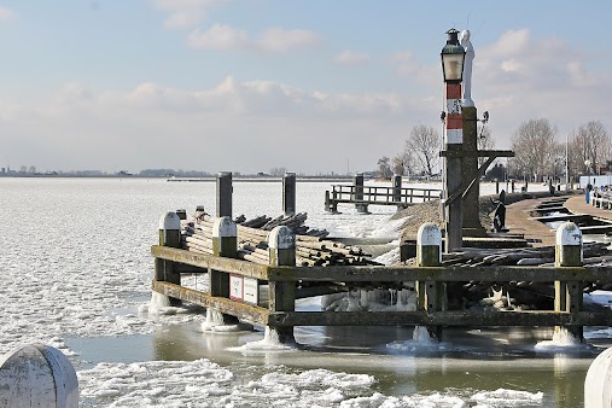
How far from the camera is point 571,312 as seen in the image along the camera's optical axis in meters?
10.6

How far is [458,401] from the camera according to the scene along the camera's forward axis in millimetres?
8234

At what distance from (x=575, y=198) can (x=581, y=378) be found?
44.0 m

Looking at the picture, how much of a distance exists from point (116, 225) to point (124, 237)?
27.8ft

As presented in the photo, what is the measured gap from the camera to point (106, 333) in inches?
485

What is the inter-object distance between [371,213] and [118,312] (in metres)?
40.1

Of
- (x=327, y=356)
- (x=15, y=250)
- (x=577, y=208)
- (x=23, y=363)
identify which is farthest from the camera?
(x=577, y=208)

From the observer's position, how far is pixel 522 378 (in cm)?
925

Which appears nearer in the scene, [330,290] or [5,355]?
[5,355]

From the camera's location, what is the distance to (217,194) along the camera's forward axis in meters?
27.8

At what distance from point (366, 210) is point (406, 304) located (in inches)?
1633

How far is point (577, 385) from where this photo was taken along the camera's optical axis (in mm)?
8915

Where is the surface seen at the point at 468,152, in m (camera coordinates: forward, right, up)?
(13.59, 2.54, 0.80)

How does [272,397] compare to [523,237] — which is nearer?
[272,397]

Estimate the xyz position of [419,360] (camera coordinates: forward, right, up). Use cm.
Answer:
(1014, 132, -182)

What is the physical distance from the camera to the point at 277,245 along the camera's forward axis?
10.7 meters

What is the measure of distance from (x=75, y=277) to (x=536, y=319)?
11570mm

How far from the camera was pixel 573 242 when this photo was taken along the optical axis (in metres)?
10.7

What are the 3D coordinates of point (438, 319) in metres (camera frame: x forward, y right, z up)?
(10.68, 1.63, -1.41)

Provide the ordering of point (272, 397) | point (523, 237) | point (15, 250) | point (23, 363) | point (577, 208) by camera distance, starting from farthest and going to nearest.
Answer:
point (577, 208) → point (15, 250) → point (523, 237) → point (272, 397) → point (23, 363)

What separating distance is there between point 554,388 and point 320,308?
5755mm

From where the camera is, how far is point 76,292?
16600mm

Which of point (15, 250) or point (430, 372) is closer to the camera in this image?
point (430, 372)
